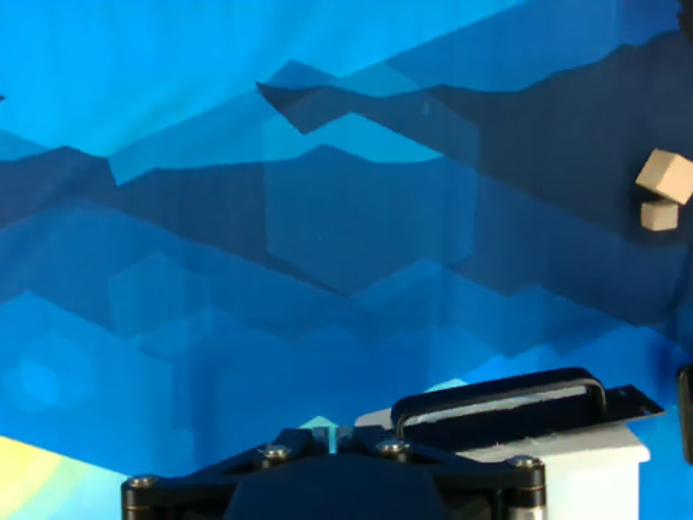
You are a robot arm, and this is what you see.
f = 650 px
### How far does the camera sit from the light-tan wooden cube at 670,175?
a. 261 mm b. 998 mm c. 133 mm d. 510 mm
d

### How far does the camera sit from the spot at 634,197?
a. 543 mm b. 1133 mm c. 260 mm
a

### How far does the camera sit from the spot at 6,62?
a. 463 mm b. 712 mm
a

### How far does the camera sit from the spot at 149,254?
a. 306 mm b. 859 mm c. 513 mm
c

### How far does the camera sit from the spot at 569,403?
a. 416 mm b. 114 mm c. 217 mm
a

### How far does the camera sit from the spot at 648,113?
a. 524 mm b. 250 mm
a

